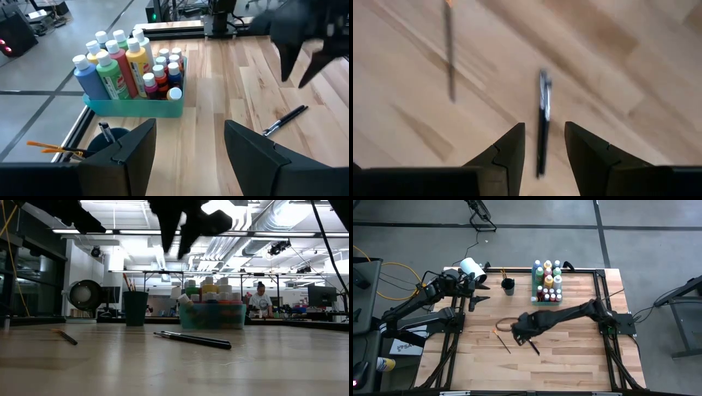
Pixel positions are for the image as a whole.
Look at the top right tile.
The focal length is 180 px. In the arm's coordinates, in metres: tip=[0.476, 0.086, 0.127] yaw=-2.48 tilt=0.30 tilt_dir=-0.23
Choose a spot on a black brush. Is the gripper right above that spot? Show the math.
Black brush: pixel (542, 117)
Going straight down, the gripper lands at: (557, 99)
Error right in the image: about -0.020 m
Error up in the image: about -0.024 m
Image right, in the arm's axes = (cos(yaw), sin(yaw)) = (cos(-2.48), sin(-2.48)) = (-0.789, -0.614)
Image up, in the arm's axes = (-sin(yaw), cos(yaw)) = (0.614, -0.789)
Move = error right * image right + error up * image up = -0.020 * (-0.789, -0.614) + (-0.024) * (0.614, -0.789) = (0.001, 0.031) m
Target = tip + move = (0.476, 0.086) + (0.001, 0.031) = (0.477, 0.117) m
Distance to move = sqrt(0.001^2 + 0.031^2) = 0.031 m
Lined up (within 0.02 m)? 0.031 >= 0.02, so no
